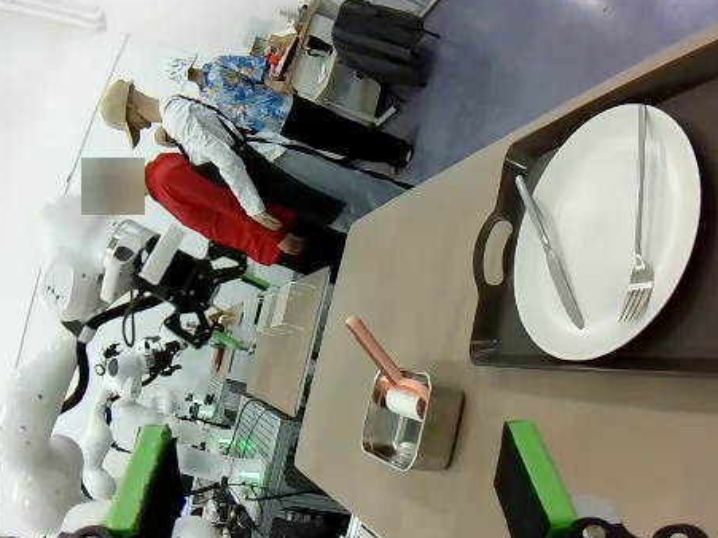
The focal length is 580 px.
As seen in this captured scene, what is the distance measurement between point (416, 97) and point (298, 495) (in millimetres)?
2990

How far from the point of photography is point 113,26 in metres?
4.26

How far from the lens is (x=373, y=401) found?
83.2cm

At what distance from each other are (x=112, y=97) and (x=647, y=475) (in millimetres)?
2096

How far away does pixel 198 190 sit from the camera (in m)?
2.17

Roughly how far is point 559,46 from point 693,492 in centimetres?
237.8

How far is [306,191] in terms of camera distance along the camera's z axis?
218.1cm

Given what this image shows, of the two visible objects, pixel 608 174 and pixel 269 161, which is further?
pixel 269 161

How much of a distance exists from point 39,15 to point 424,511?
16.145 ft

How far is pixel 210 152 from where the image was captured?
1.97 meters

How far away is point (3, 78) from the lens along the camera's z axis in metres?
3.88

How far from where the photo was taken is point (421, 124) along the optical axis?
3.88m

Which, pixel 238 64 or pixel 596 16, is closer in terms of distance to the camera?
pixel 596 16

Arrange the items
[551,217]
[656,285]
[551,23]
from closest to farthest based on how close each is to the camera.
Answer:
[656,285]
[551,217]
[551,23]

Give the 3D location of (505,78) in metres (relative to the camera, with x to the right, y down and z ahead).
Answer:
(0.743, -0.966, 2.770)

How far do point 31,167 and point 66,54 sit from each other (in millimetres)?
987

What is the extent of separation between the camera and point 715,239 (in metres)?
0.41

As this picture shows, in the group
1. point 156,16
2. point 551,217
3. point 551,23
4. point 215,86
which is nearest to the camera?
point 551,217

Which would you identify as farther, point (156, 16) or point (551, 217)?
point (156, 16)

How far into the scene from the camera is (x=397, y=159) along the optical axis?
4038 mm

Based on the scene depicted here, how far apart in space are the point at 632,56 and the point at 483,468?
1788mm

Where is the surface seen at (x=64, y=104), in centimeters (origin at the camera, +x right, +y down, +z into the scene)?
(-235.7, -133.6, 411.0)

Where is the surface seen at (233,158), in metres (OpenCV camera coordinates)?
(-0.441, -0.390, 1.979)
